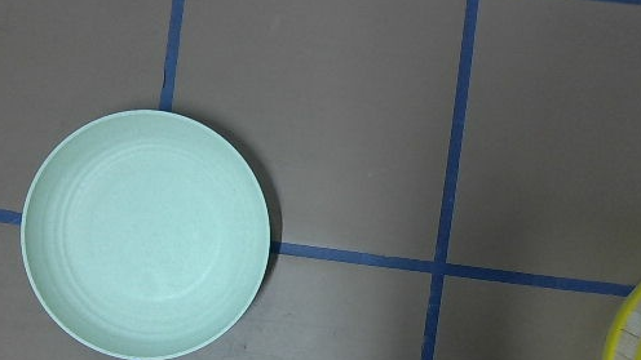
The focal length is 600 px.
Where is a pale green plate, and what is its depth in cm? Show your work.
Position in the image: (146, 217)
Endpoints: (21, 235), (269, 235)
Apparent span = 269 - 21 = 248 px
Actual span ≈ 20.0 cm
Distance from the camera = focal length * actual span / apparent span = 600 * 20.0 / 248 = 48.4 cm
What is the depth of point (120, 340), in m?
0.49
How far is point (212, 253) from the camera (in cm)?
49.9
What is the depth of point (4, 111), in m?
0.51
